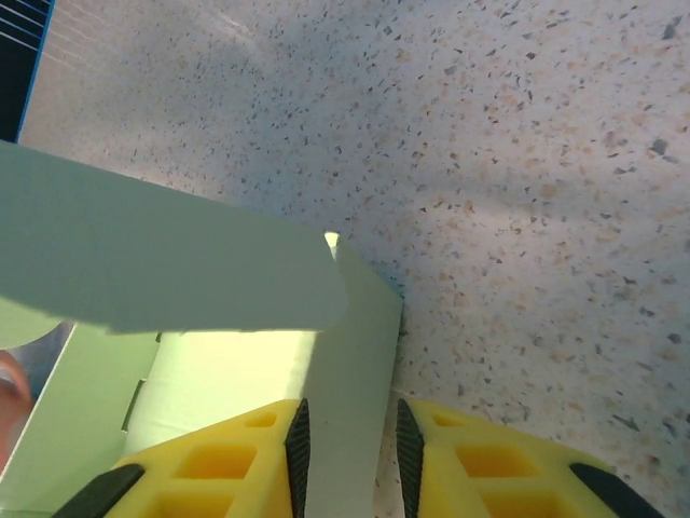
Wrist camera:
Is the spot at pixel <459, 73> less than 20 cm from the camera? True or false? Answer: true
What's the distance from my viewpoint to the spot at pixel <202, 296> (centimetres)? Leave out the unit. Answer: 6.8
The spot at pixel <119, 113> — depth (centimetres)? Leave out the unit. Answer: 34.6
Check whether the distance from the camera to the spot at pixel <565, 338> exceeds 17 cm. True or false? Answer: false
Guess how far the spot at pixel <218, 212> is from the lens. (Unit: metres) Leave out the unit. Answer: 0.086
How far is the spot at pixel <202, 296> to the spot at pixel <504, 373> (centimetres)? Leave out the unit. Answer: 8.9
